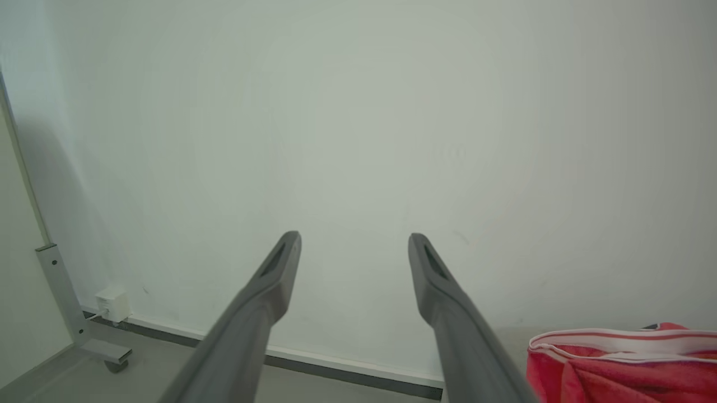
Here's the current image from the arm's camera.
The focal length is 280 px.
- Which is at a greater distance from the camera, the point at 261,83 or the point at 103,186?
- The point at 103,186 is the more distant one.
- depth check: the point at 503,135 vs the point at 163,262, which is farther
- The point at 163,262 is more distant.
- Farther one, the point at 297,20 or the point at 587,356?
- I'd go with the point at 297,20.
